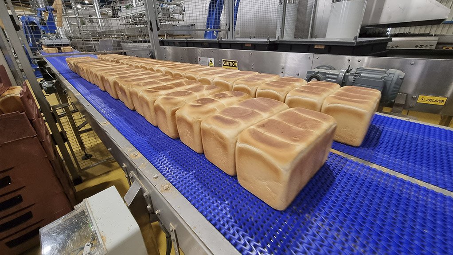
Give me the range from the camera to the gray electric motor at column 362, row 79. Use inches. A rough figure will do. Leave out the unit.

29

